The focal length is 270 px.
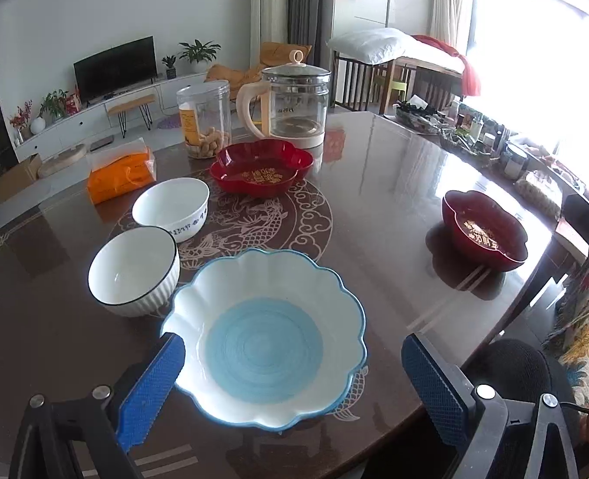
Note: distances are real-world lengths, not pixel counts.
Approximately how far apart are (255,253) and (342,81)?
8.181ft

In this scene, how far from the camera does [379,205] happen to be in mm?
429

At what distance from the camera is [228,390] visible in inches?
8.03

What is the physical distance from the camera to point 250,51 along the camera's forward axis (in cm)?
227.4

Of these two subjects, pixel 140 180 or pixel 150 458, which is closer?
pixel 150 458

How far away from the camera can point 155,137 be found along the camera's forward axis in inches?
75.78

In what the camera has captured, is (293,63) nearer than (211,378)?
No

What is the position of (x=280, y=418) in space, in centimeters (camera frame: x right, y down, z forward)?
(-1.0, 13.2, 16.6)

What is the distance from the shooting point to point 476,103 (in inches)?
85.30

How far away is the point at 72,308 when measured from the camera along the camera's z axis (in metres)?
0.257

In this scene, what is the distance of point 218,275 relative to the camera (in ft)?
0.851

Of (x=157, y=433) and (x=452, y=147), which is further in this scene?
(x=452, y=147)

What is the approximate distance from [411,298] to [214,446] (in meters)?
0.267

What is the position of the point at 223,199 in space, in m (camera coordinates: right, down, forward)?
(-0.115, -0.065, 0.424)

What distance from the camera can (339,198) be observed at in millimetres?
437

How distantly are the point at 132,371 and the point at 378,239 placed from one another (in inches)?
13.66

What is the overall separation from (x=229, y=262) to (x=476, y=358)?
0.977ft
